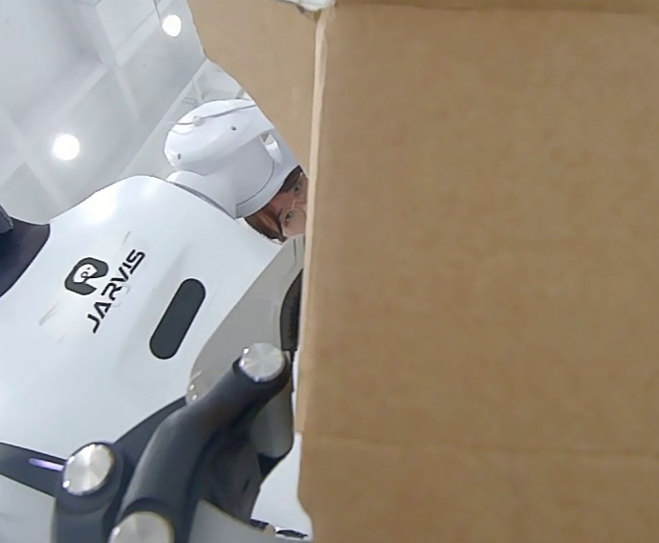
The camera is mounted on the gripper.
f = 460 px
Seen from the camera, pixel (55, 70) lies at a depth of 420.4 cm.
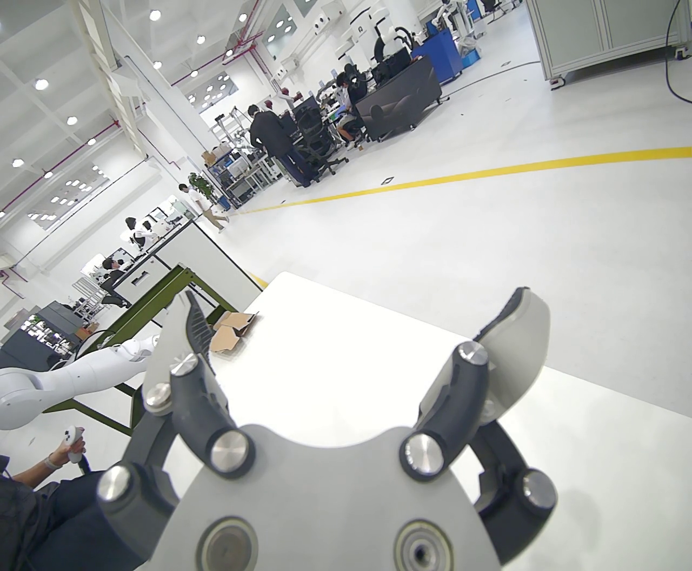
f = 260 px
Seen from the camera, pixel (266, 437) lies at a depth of 6.1 cm.
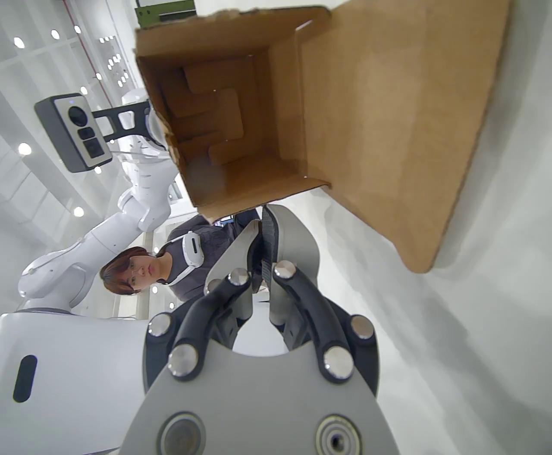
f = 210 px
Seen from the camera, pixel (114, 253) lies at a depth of 51.7 cm.
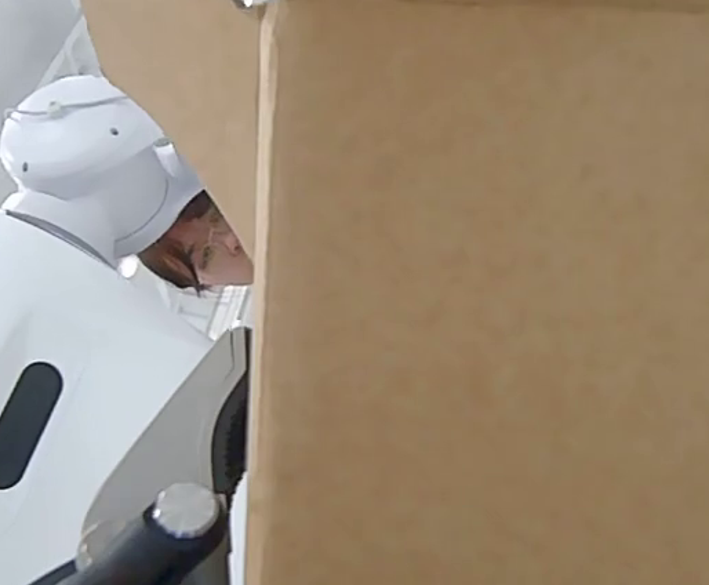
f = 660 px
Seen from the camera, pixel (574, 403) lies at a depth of 6.4 cm.
